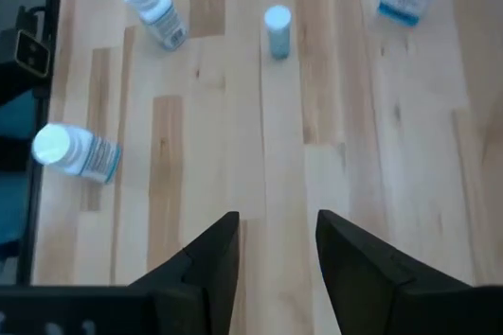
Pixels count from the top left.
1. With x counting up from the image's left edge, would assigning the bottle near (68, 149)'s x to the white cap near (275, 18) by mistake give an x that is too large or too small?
too small
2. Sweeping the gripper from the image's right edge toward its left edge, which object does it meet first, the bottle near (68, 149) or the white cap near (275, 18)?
the white cap
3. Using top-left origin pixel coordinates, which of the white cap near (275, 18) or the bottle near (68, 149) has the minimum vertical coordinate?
the white cap
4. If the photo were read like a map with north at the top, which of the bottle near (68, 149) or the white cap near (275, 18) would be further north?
the white cap
